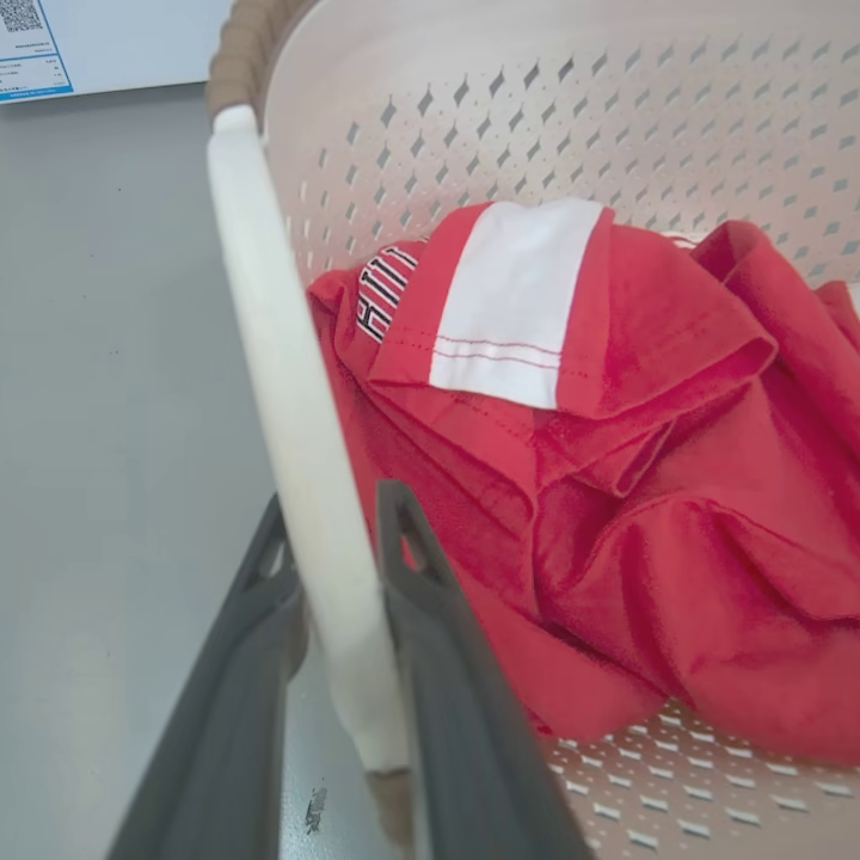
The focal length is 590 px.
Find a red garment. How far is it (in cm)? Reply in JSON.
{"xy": [692, 541], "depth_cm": 16.0}
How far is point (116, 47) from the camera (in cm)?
27.6
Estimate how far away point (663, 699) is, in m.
0.166
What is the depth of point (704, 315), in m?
0.169
